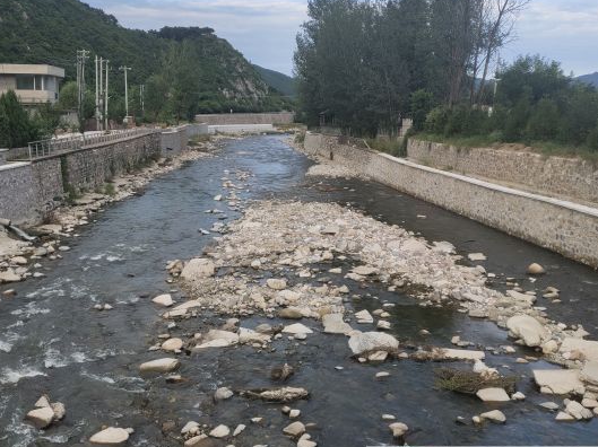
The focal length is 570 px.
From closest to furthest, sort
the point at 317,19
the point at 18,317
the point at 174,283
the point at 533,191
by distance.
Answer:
the point at 18,317, the point at 174,283, the point at 533,191, the point at 317,19

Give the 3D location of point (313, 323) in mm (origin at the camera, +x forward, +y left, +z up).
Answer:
(11498, -272, -1987)

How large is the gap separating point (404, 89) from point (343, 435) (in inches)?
1393

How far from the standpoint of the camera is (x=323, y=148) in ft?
169

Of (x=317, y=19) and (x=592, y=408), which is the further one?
(x=317, y=19)

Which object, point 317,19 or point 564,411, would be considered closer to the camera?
point 564,411

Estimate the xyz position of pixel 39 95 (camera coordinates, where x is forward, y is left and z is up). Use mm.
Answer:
(55118, 26394, 13012)

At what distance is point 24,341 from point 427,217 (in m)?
17.0

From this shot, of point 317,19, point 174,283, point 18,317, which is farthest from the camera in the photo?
point 317,19

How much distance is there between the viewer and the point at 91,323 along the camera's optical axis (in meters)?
11.1

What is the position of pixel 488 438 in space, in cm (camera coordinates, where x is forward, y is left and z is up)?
(774, -244, -278)

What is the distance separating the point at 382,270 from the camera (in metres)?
15.2

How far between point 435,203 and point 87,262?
53.6ft

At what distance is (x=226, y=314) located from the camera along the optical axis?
11770 mm

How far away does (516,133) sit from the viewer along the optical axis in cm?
2613

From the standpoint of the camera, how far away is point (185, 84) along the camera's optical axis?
240 feet

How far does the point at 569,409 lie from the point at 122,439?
6167 mm

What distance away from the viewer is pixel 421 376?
9.42m

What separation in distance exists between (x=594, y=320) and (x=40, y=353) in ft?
34.9

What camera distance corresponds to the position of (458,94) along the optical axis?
1456 inches

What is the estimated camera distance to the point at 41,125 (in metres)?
27.0

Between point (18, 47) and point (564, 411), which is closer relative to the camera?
point (564, 411)

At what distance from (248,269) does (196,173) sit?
82.1ft
